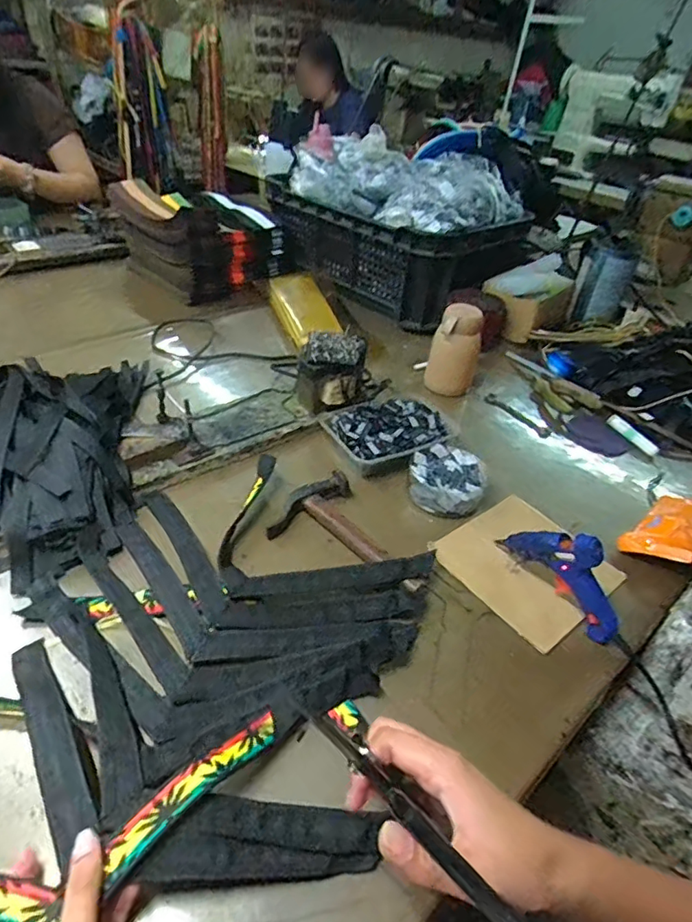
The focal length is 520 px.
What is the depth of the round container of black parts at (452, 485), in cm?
65.1
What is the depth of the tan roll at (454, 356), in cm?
82.5
